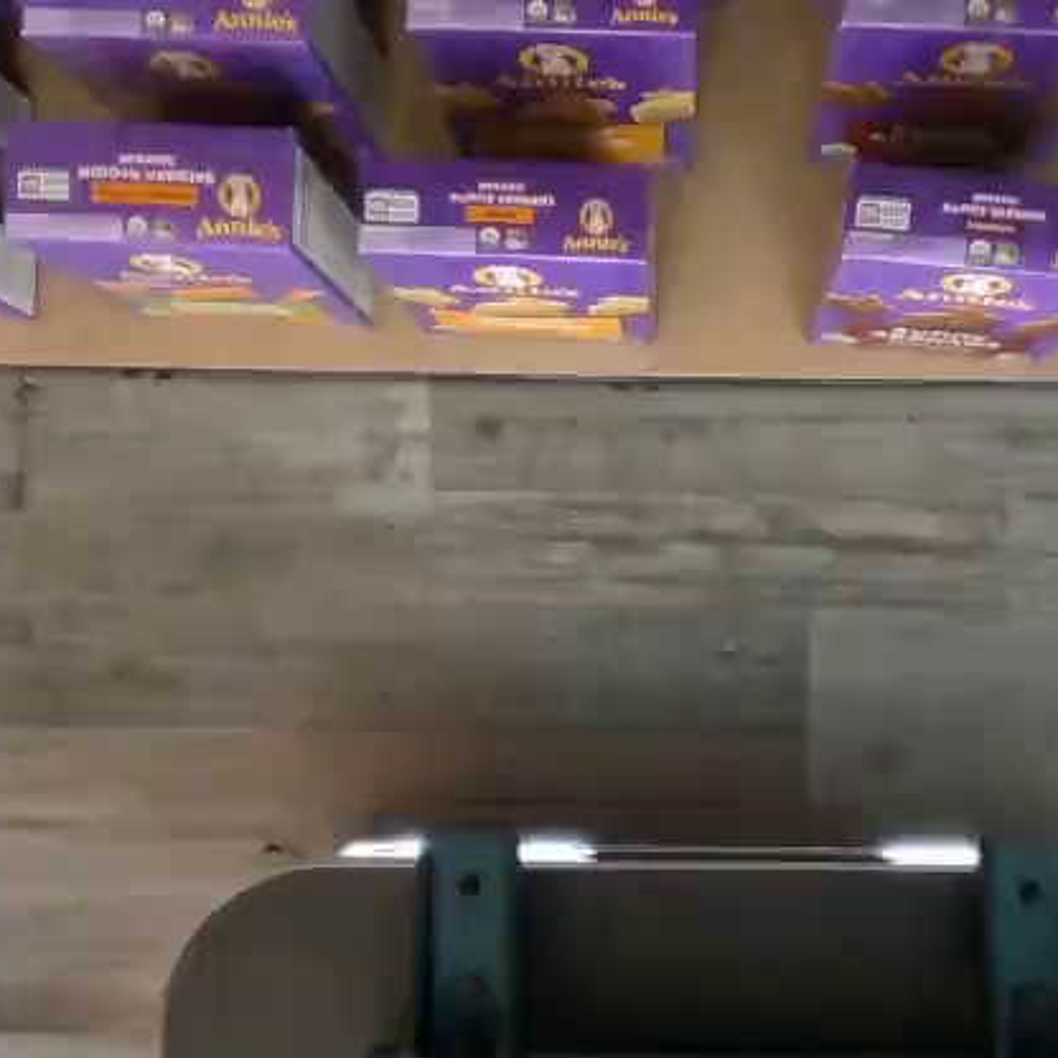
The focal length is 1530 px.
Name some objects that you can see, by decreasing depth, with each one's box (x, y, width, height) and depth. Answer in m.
- purple snack box: [404, 0, 295, 163]; 0.784 m
- purple snack box: [23, 0, 366, 160]; 0.760 m
- purple snack box: [5, 125, 369, 198]; 0.725 m
- purple snack box: [361, 160, 295, 181]; 0.723 m

